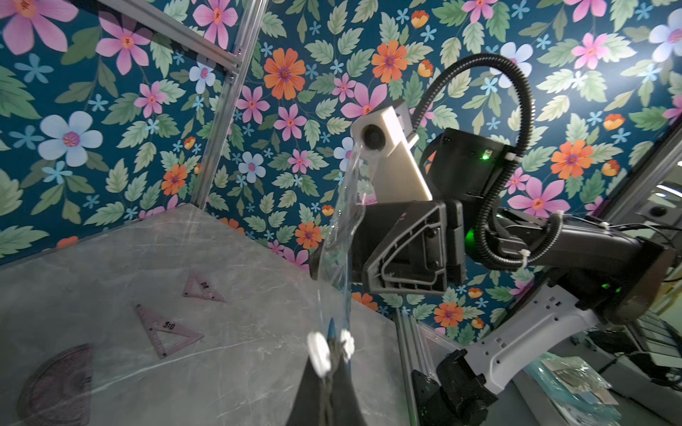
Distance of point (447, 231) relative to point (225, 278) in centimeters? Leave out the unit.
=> 51.4
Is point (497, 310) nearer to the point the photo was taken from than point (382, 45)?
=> No.
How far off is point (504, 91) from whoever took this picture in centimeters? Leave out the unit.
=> 59.3
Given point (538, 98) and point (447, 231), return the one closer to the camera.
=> point (447, 231)
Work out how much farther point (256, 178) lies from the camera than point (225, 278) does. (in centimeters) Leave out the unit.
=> 20.0
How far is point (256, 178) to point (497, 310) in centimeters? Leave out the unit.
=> 86.7
